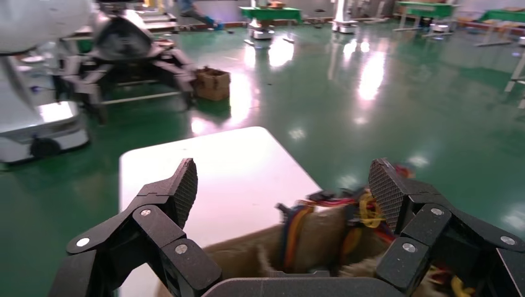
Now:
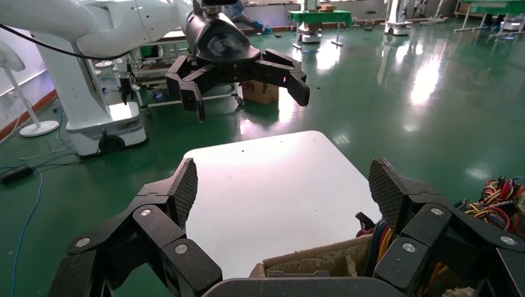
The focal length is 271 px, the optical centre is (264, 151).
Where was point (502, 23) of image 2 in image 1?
[432, 24]
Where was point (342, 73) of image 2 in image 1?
[294, 69]
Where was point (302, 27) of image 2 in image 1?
[254, 23]
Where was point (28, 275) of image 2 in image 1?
out of view
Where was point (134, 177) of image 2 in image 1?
[76, 183]
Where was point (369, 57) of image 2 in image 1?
[320, 53]
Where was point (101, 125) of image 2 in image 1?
[30, 128]
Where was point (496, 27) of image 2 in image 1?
[427, 28]
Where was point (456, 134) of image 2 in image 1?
[396, 126]
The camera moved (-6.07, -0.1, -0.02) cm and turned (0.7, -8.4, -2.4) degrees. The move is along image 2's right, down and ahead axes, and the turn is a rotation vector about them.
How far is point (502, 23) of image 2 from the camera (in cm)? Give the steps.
Match in image 1: (432, 24)
Lens distortion: small
Without the rotation = (432, 24) rotated by (-0.7, 8.4, 2.4) degrees = (498, 23)
Shift in x = 498 - 502 = -4 px, too small to triangulate
Depth ~ 585.4 cm
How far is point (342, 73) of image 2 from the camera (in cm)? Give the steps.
Match in image 1: (294, 69)
Lens distortion: small
Without the rotation = (294, 69) rotated by (-0.7, 8.4, 2.4) degrees = (338, 73)
Shift in x = 338 - 342 = -4 px, too small to triangulate
Depth ~ 395.1 cm
